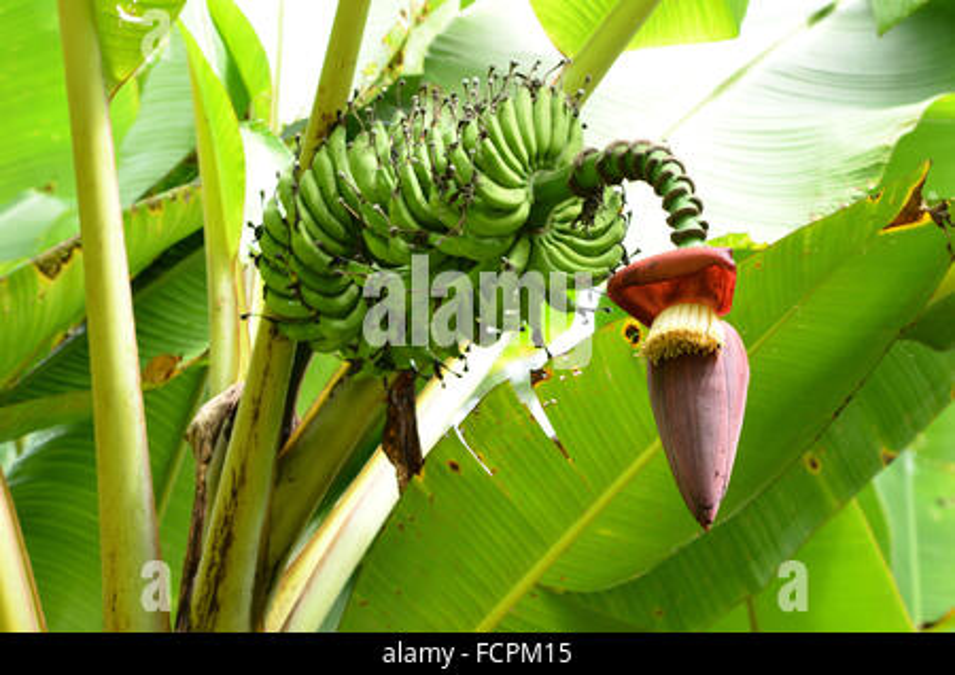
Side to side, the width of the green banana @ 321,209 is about 0.03 m.
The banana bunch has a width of 0.33 m.
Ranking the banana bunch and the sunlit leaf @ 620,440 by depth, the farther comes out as the sunlit leaf.
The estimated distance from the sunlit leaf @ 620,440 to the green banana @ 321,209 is 0.71 m.
